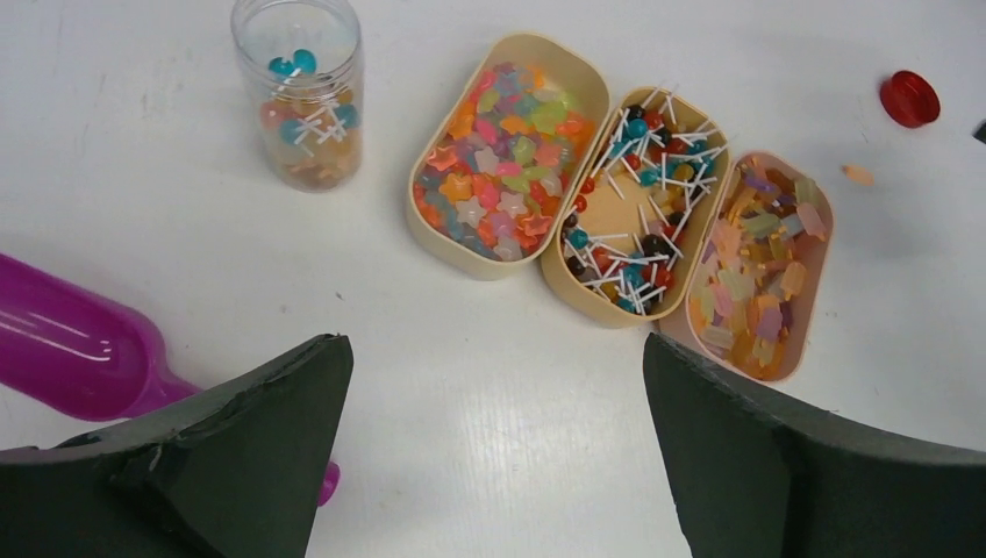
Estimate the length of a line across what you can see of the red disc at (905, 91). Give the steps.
Physical size ≈ 6.1 cm
Endpoints: (896, 74), (922, 124)
Apparent size = √((922 - 896)² + (124 - 74)²) = 56 px
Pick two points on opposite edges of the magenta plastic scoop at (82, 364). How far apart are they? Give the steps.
Physical size ≈ 6.2 cm
Endpoints: (62, 411), (110, 300)
Apparent size = √((110 - 62)² + (411 - 300)²) = 121 px
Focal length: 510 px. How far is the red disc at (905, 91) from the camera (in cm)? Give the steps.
Depth = focal length · physical size / apparent size = 510 · 6.1 / 56 = 55.6 cm
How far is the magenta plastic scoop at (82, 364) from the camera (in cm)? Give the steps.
Depth = focal length · physical size / apparent size = 510 · 6.2 / 121 = 26.1 cm
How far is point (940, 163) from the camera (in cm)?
52.6
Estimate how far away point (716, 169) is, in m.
0.403
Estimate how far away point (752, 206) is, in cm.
41.0
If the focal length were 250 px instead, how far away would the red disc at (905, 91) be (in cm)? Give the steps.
Depth = focal length · physical size / apparent size = 250 · 6.1 / 56 = 27.2 cm
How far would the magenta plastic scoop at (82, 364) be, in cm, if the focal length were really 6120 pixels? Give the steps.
Depth = focal length · physical size / apparent size = 6120 · 6.2 / 121 = 313.6 cm
